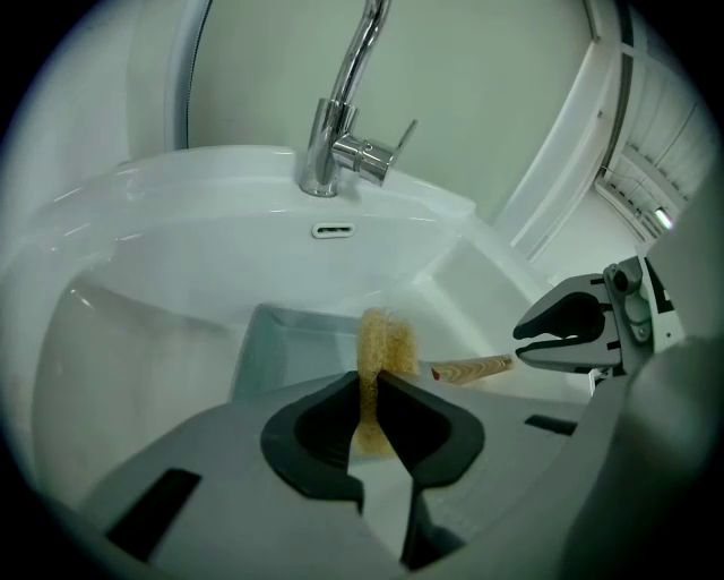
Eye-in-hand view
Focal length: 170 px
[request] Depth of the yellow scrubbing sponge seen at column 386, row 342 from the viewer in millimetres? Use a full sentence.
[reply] The z-distance from the camera to the yellow scrubbing sponge seen at column 386, row 342 is 112 mm.
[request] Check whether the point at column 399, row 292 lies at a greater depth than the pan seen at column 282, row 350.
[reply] Yes
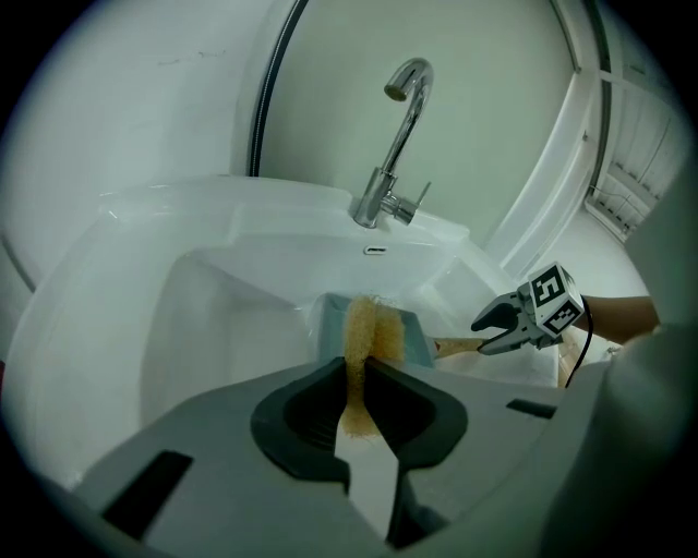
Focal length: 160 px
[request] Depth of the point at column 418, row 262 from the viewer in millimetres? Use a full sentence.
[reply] The z-distance from the camera to the point at column 418, row 262 is 379 mm.
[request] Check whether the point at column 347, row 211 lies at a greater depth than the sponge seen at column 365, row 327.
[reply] Yes
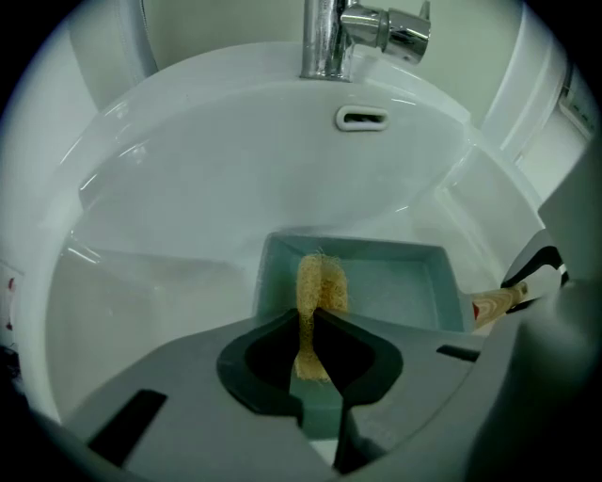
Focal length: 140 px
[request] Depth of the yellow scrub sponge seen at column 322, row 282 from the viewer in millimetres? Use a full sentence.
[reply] The z-distance from the camera to the yellow scrub sponge seen at column 322, row 282 is 111 mm.
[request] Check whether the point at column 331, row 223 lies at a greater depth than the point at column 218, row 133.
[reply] Yes
